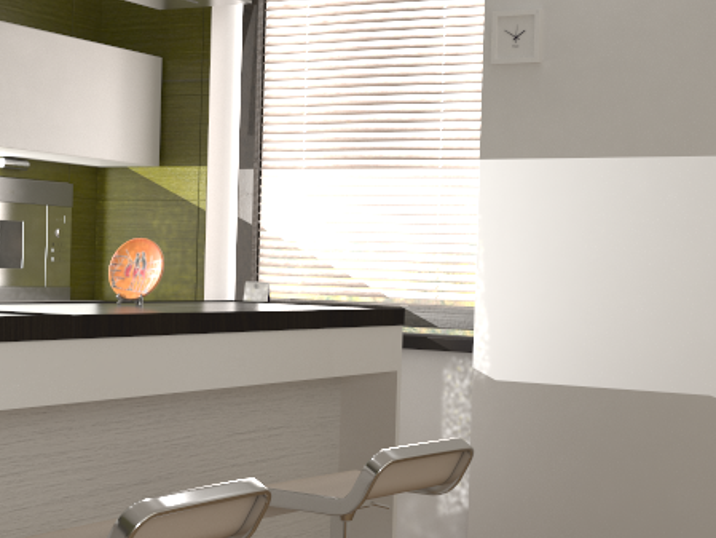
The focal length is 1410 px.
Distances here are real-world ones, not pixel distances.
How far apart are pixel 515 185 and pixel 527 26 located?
539 mm

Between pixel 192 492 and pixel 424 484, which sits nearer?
pixel 192 492

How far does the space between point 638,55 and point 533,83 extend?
0.38 m

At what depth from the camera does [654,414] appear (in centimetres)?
453

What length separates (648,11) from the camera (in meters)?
4.57

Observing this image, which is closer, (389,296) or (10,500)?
(10,500)

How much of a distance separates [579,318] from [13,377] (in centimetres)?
219

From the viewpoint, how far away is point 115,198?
5.87 m

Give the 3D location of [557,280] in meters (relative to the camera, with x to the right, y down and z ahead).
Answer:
(0.67, 0.04, 4.72)

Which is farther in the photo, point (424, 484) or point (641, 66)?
point (641, 66)

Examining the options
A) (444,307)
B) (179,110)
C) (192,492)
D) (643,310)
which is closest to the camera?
(192,492)

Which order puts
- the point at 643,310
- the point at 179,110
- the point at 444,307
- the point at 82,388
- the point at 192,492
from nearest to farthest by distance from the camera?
the point at 192,492 → the point at 82,388 → the point at 643,310 → the point at 444,307 → the point at 179,110

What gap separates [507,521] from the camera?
4.80 metres

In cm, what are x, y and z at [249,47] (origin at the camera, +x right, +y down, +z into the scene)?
(-43, -88, 573)

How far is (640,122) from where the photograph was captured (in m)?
4.57

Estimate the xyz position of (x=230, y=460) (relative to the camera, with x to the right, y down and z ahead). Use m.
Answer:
(-0.36, 0.54, 4.04)

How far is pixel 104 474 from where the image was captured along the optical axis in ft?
11.8

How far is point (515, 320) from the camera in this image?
4.80 m

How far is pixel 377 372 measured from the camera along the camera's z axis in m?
4.46

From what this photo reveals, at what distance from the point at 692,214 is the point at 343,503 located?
1854 mm

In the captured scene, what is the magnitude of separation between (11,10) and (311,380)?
2.08 metres

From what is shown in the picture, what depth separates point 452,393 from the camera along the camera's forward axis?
5051mm

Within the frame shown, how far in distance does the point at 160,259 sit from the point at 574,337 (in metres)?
1.44
